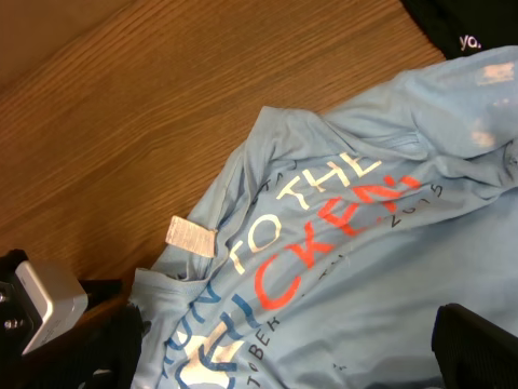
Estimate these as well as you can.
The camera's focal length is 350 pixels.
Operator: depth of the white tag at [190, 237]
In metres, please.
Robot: 0.323m
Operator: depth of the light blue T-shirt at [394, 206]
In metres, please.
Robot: 0.299m
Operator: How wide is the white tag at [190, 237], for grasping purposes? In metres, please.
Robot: 0.026m
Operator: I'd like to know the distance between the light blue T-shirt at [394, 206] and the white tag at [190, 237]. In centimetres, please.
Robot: 18.5cm
